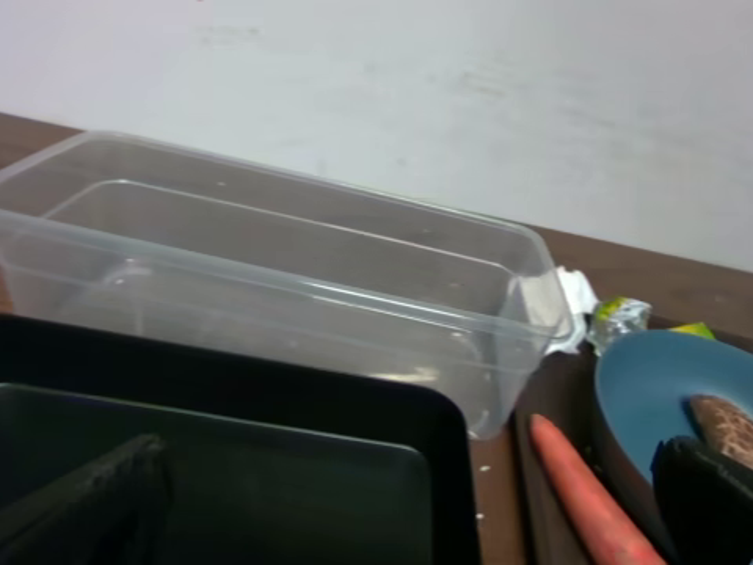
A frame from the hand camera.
lateral correction for the tray near (559, 397) ... right
forward distance from the jaw tips along the gripper's axis to the tray near (559, 397) ... 22.4 cm
